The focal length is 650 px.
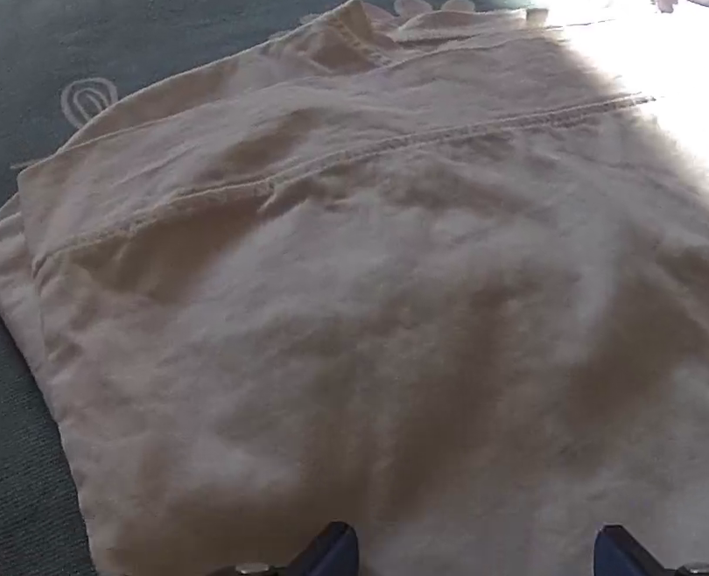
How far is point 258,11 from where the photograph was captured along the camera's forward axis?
0.33 meters

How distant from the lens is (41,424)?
0.613 ft

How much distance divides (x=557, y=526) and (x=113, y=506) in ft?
0.39

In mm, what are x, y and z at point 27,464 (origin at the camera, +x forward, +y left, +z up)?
(179, 104, -50)

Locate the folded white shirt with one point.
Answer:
(413, 319)

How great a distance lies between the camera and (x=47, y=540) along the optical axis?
0.537ft

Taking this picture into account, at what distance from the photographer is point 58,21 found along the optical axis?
34.8 cm

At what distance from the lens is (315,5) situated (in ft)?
1.09

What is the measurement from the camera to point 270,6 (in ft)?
1.10

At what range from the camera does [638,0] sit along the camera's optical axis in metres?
0.34

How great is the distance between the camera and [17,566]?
6.27 inches

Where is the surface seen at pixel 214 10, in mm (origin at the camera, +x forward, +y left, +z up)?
(337, 83, 156)
